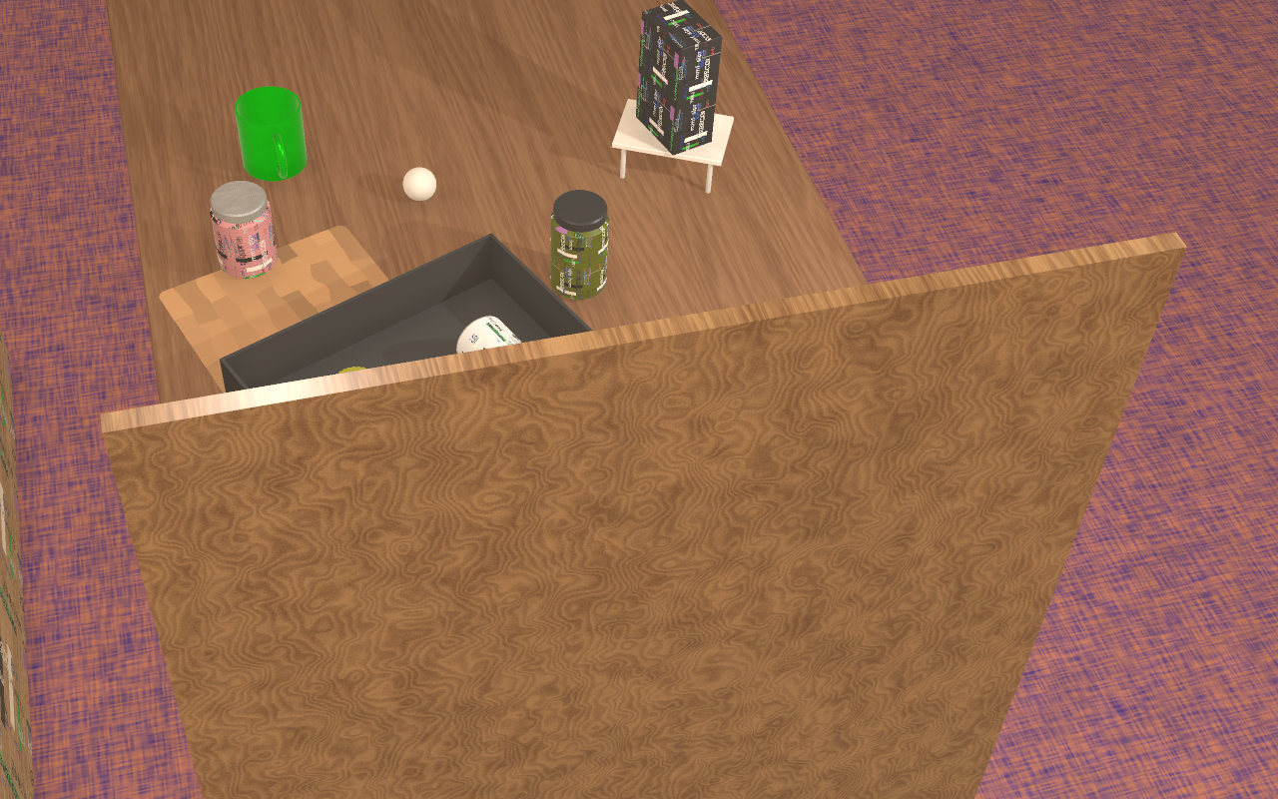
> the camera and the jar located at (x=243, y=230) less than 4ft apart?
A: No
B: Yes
A
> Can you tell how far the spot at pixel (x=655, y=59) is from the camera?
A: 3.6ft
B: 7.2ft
B
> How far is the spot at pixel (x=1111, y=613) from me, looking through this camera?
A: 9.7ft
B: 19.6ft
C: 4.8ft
A
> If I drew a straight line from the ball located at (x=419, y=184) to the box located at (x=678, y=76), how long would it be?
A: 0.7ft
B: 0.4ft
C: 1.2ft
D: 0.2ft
C
